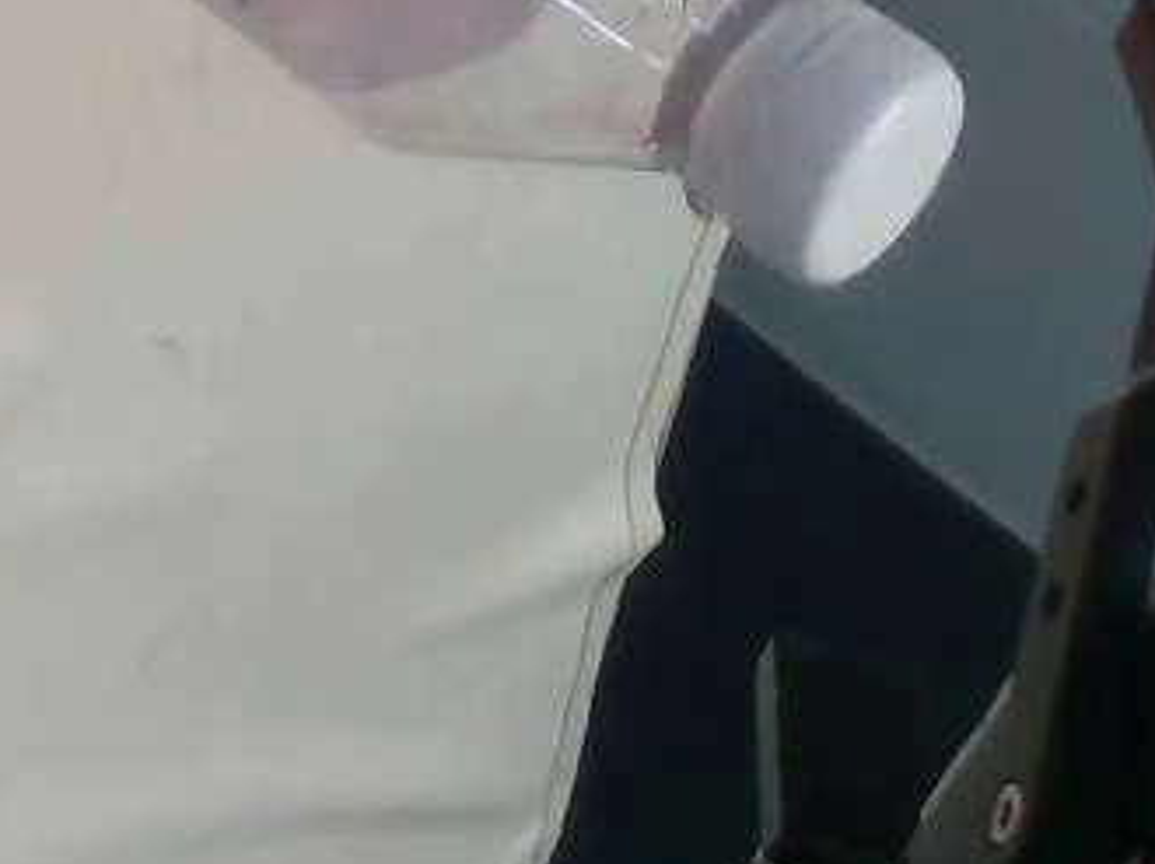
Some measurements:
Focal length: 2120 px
How far should the jaws open to grab the white cap at column 827, row 131? Round it. Don't use digits.
three centimetres
What's the depth of the white cap at column 827, row 131 in this frame? Round it. Don't use digits.
twenty-four centimetres
